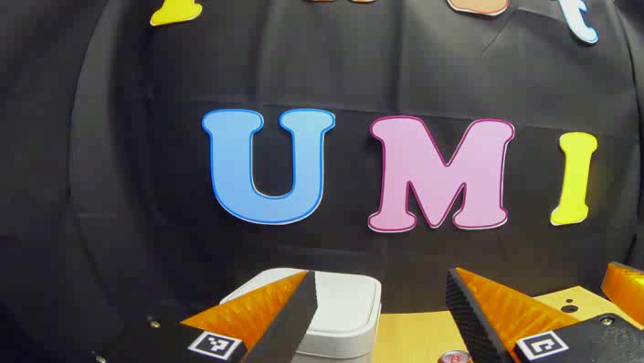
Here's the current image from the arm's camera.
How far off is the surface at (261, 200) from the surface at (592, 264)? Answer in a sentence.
The distance from the surface at (592, 264) to the surface at (261, 200) is 103.4 centimeters.

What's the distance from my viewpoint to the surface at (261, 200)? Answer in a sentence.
The surface at (261, 200) appears at a camera distance of 71.3 centimeters.

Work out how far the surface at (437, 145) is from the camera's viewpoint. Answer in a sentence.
The image puts the surface at (437, 145) at a depth of 63.6 centimeters.

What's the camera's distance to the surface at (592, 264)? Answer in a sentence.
The surface at (592, 264) appears at a camera distance of 60.3 centimeters.

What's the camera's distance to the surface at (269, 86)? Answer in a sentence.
Seen from the camera, the surface at (269, 86) lies at a depth of 67.9 centimeters.

